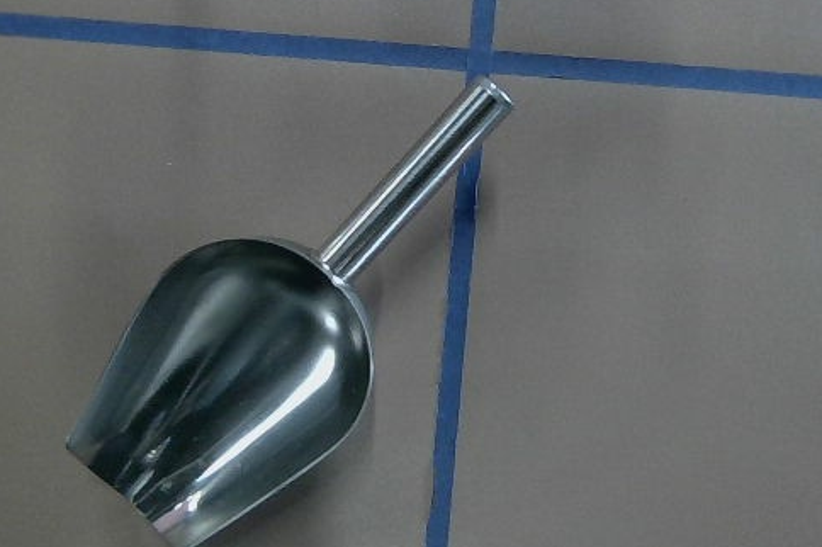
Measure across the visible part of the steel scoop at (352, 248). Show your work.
True size ~ 23.4 cm
Opposite edges: (124, 495), (501, 89)
Apparent size = sqrt((501 - 124)**2 + (495 - 89)**2) = 554 px
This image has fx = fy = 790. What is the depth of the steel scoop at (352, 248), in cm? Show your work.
Depth = focal length * true size / apparent size = 790 * 23.4 / 554 = 33.4 cm
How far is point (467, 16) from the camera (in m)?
0.344
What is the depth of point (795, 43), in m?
0.340
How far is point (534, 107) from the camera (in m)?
0.344
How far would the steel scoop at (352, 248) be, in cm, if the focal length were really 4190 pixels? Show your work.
Depth = focal length * true size / apparent size = 4190 * 23.4 / 554 = 177.0 cm
